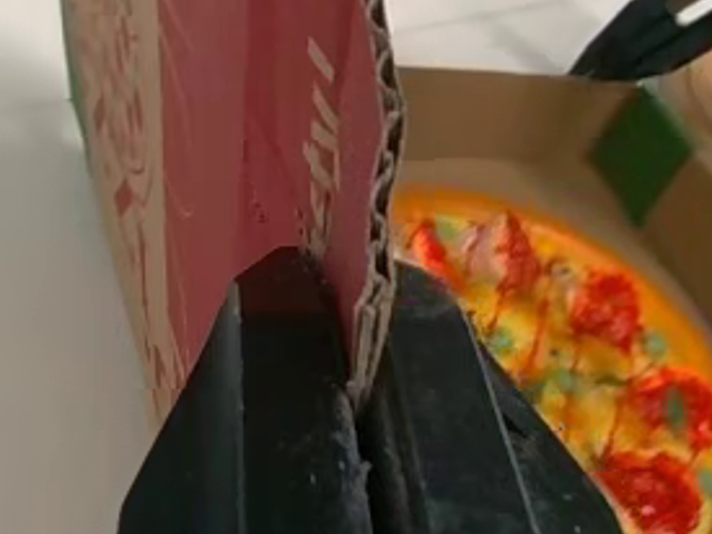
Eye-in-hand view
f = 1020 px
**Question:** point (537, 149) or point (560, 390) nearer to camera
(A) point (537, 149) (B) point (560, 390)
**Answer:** B

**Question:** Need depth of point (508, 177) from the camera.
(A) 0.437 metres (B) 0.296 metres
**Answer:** A

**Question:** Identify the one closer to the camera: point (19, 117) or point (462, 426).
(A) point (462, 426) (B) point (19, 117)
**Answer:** A

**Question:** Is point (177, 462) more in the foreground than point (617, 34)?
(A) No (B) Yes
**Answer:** B

